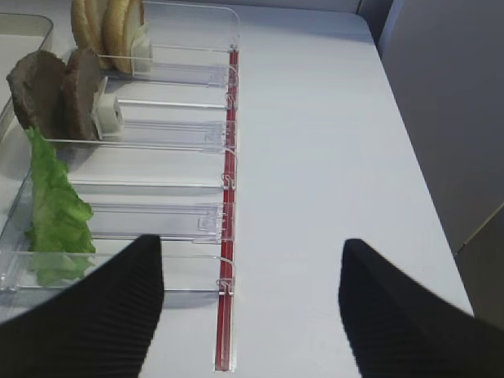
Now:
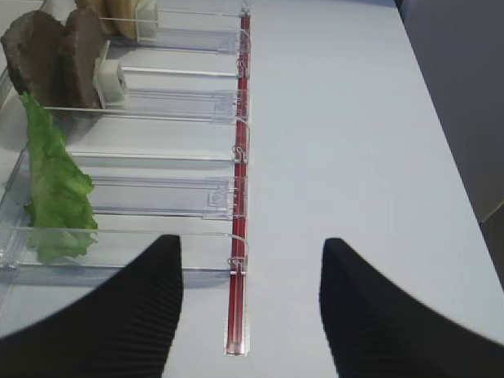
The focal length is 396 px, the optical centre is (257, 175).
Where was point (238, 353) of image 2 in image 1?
[225, 369]
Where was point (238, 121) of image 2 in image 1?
[227, 151]
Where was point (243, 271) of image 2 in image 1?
[230, 292]
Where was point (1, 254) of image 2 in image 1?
[2, 278]
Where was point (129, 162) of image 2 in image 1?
[124, 189]
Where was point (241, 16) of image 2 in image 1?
[230, 52]
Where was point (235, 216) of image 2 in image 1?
[224, 240]
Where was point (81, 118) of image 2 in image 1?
[79, 148]
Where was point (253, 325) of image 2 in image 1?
[240, 343]
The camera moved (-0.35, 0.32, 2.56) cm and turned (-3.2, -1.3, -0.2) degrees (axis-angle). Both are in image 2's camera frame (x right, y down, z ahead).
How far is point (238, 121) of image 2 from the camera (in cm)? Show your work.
Match in image 1: (227, 151)
Lens distortion: small
Without the rotation = (227, 151) rotated by (3.2, 1.3, 0.2) degrees = (236, 129)
Disparity in y = 129 - 121 = 8 px, too small to triangulate
Depth: about 38.6 cm
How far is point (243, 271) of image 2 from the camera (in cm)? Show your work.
Match in image 1: (230, 292)
Lens distortion: small
Without the rotation = (230, 292) rotated by (3.2, 1.3, 0.2) degrees = (239, 268)
Disparity in x = 239 - 243 = -4 px, too small to triangulate
Depth: about 29.6 cm
